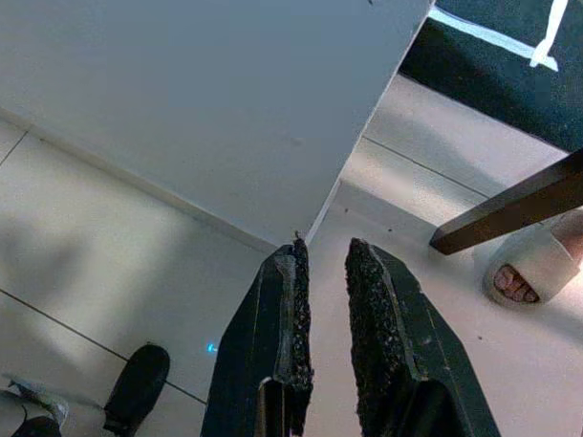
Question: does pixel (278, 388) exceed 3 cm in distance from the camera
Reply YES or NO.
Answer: YES

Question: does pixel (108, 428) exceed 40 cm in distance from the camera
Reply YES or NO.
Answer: YES

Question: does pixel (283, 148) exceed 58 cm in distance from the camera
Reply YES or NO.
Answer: NO

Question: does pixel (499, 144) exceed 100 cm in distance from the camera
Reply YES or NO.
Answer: NO

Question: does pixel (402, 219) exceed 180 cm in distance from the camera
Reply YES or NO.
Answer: NO

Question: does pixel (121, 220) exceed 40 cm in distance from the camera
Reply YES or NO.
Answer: YES

